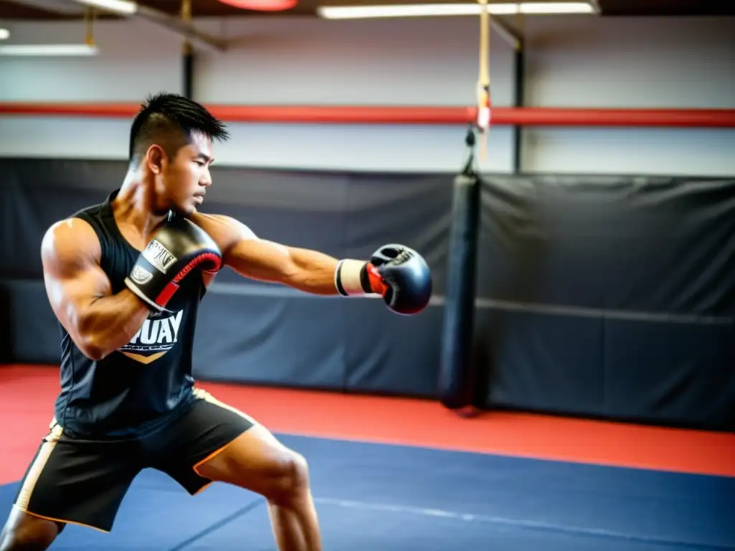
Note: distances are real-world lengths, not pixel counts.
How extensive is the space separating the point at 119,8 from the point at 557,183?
2946 millimetres

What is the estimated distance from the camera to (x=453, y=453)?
15.3 feet

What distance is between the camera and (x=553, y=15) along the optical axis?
20.5ft

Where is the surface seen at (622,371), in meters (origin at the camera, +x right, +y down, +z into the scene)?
(1.59, 0.60, 5.67)

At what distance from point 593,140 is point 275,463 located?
14.4 feet

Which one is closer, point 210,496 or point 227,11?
point 210,496

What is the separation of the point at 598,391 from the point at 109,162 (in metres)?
3.87

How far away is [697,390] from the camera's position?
5539 millimetres

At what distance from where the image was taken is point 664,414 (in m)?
5.60

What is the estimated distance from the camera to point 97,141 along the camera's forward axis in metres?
7.34

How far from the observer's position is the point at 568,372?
577cm

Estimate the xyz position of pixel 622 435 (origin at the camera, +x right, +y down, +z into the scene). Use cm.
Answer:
(149, 94, 531)

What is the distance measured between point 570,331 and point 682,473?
1.52 m

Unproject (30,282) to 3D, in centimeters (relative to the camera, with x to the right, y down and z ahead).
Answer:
(-259, 5, 700)

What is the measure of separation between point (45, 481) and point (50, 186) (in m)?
5.10

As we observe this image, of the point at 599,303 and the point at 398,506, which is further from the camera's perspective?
the point at 599,303

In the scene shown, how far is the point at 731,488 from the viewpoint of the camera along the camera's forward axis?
413 cm

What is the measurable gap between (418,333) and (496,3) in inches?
85.6

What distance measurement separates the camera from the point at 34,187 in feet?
23.1

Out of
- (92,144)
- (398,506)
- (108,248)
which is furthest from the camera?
(92,144)

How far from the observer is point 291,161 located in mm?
6852

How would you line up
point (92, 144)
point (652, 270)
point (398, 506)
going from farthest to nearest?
point (92, 144), point (652, 270), point (398, 506)

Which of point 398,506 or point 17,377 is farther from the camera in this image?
point 17,377
